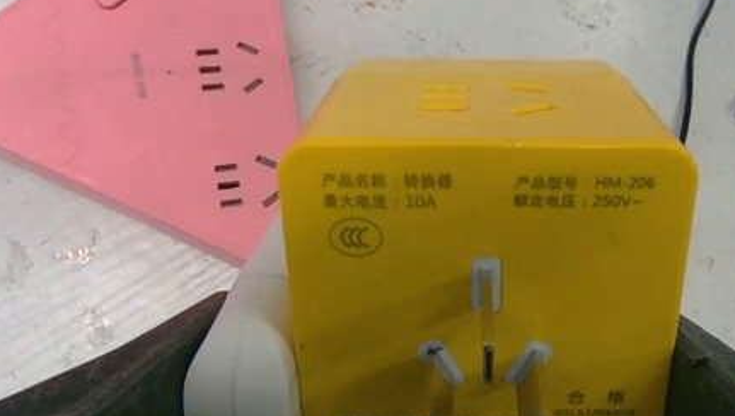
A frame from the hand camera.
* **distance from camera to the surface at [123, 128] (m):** 0.263
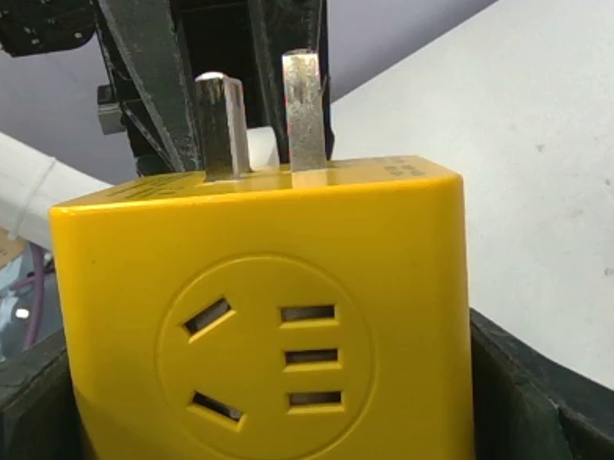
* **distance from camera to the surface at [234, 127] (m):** 0.115
